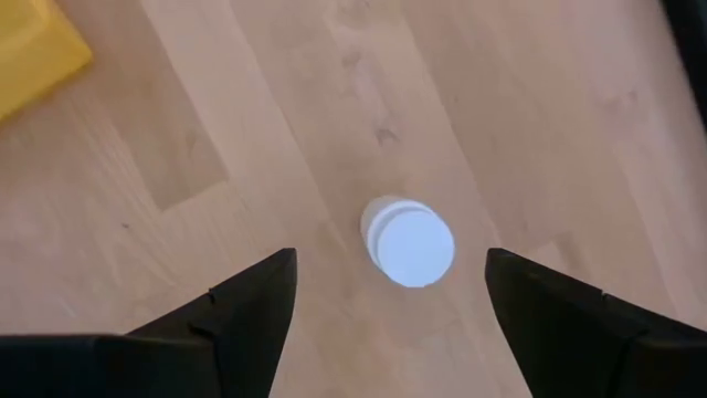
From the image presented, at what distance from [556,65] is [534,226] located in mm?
104

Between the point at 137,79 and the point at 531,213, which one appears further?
the point at 531,213

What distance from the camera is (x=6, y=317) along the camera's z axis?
21.7cm

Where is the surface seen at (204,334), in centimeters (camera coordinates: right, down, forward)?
(-2.5, 2.2, 5.8)

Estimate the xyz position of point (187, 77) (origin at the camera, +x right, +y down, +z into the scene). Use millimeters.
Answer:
(-101, -74, 213)

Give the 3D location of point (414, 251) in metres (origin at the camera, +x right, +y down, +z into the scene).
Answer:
(0.026, 0.022, 0.158)

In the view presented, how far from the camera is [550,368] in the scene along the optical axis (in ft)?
0.250

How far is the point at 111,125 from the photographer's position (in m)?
0.213

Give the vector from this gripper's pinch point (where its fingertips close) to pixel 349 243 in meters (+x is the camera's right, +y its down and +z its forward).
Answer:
(-0.014, 0.009, 0.119)

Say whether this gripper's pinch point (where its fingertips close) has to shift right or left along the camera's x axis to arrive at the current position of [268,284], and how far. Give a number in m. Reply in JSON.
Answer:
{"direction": "left", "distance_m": 0.030}

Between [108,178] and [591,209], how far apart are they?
30.8 cm

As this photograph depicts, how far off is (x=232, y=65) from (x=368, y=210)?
120 mm

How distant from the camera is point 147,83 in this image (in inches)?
8.35

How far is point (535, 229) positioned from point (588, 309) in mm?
185

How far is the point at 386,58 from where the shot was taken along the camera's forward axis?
0.722ft

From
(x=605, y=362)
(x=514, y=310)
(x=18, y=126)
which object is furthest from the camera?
(x=18, y=126)

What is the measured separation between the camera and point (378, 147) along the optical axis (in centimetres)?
22.4

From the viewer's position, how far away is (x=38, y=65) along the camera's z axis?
17.4 cm

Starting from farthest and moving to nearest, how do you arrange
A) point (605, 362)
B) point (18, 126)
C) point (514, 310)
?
point (18, 126)
point (514, 310)
point (605, 362)

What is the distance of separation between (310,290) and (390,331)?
0.059 m

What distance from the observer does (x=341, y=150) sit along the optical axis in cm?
22.3

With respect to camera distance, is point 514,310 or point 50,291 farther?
point 50,291

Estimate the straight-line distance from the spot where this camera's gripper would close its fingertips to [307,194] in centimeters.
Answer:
12.3

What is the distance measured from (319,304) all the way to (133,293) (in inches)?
4.57

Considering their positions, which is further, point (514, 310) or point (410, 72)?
point (410, 72)

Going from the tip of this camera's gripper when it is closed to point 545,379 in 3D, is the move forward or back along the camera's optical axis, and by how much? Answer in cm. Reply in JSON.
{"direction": "back", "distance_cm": 3.1}

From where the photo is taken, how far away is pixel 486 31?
22.3 centimetres
